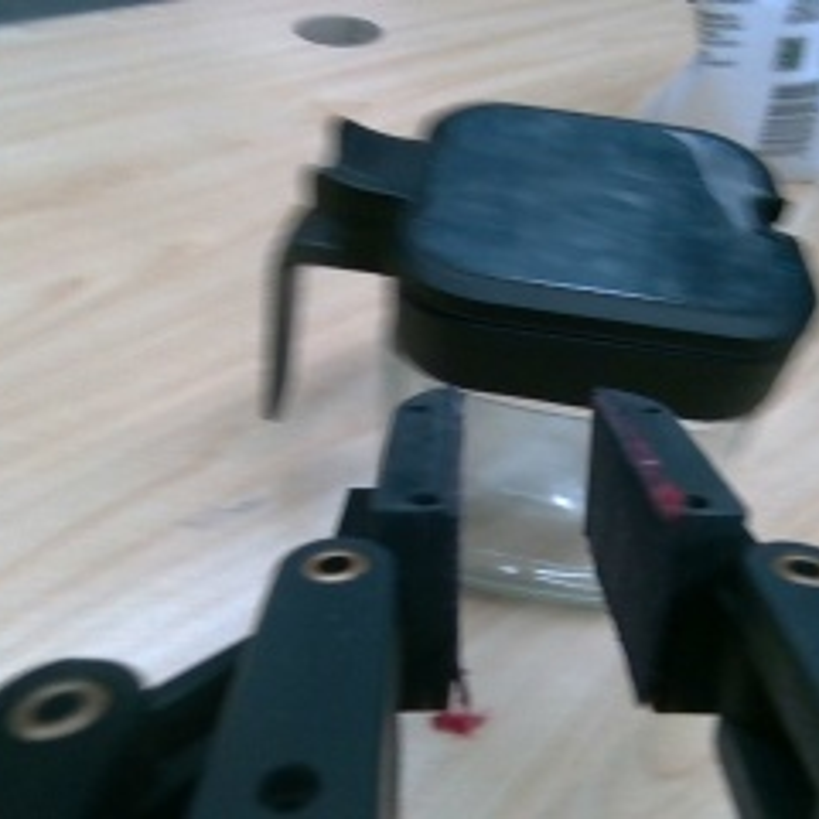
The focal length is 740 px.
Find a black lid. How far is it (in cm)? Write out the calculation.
Position in the image: (578, 243)
Edges: (306, 220), (809, 292)
Span in pixels = sqrt((809 - 306)^2 + (292 - 220)^2) = 508 px
Real span ≈ 9.4 cm
Distance = focal length * real span / span in pixels = 740 * 9.4 / 508 = 13.7 cm
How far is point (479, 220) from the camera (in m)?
0.136
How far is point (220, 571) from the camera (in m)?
0.175
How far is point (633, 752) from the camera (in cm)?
15.4
